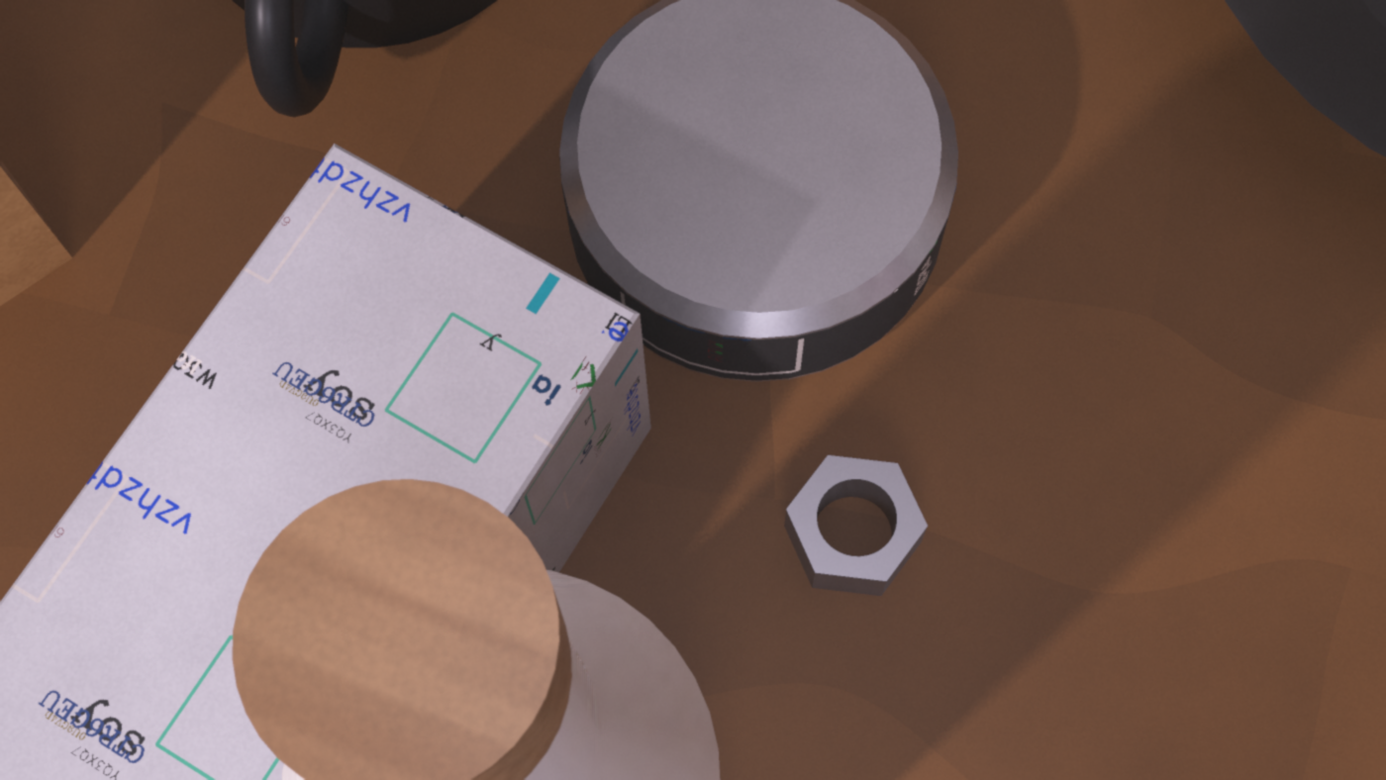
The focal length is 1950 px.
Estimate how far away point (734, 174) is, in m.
0.409
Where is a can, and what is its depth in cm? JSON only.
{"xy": [758, 180], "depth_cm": 40.9}
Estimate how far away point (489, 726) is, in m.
0.176
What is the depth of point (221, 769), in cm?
33.5
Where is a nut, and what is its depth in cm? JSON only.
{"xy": [871, 488], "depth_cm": 41.3}
